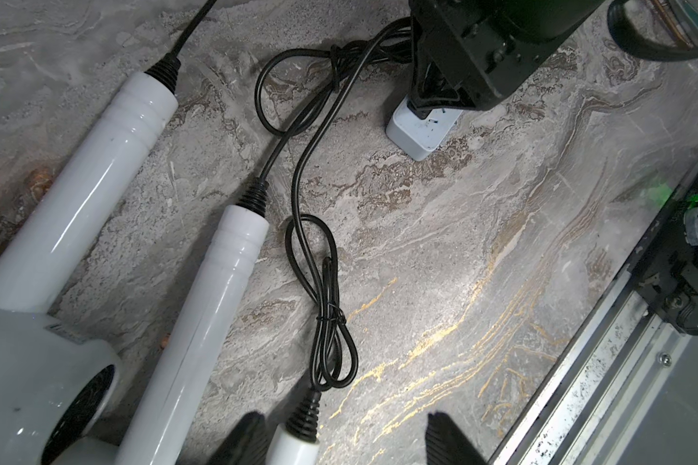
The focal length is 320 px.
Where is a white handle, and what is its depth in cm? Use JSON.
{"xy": [159, 428], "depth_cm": 19.4}
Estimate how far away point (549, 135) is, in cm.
30.5
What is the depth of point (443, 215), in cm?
28.0
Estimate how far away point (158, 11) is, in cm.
26.0
